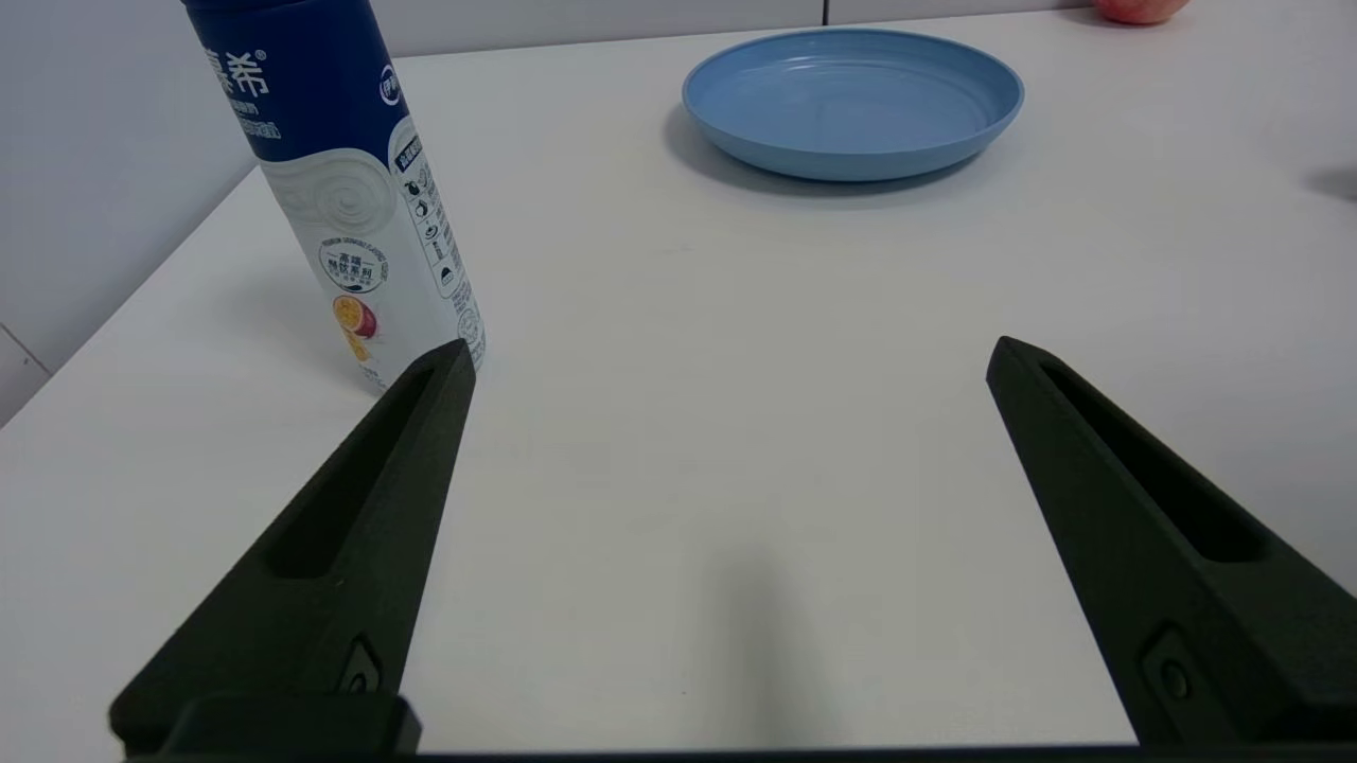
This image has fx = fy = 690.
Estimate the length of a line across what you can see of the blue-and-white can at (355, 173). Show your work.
True span ≈ 4.7 cm
Endpoints: (280, 205), (421, 146)
Span in pixels = √((421 - 280)² + (205 - 146)²) = 153 px
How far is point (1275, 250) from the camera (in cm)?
30.3
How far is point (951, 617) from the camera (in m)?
0.19
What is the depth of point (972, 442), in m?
0.23
